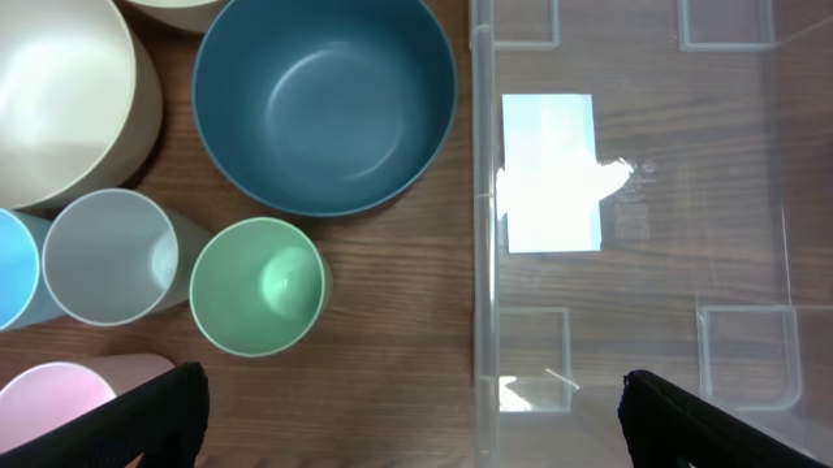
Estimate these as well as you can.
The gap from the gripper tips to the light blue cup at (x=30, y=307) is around 259 millimeters.
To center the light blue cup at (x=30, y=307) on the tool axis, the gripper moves 218 millimeters left and 67 millimeters down.
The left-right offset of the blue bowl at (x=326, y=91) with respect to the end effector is 73 millimeters left.
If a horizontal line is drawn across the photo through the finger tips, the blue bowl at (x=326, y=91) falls above it.
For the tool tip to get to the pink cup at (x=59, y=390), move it 223 millimeters left, 129 millimeters down and 120 millimeters forward.
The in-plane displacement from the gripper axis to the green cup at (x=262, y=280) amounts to 116 millimeters left and 95 millimeters down.
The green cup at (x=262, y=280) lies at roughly 313 millimeters from the camera.
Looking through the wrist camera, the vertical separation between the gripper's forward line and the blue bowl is 28 millimeters up.
